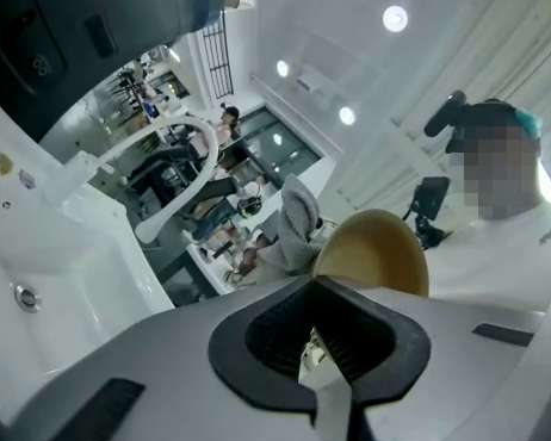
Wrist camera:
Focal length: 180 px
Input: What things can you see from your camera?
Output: I can see a white sink with a faucet, a grey cloth, a yellowish-brown bowl, a person in a cap, other people in the background, and ceiling lights.
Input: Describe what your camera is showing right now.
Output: It's a tilted wide-angle view of a bright indoor room, with a gripper at the bottom, a sink area in front of it, and people in the background.
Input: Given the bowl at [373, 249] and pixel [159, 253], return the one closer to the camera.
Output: The bowl at [373, 249]
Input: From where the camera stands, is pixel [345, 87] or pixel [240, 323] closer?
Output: Pixel [240, 323]
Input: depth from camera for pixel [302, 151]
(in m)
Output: 5.17 m
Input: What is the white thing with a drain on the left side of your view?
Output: A sink basin
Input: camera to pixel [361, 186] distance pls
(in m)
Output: 2.68 m
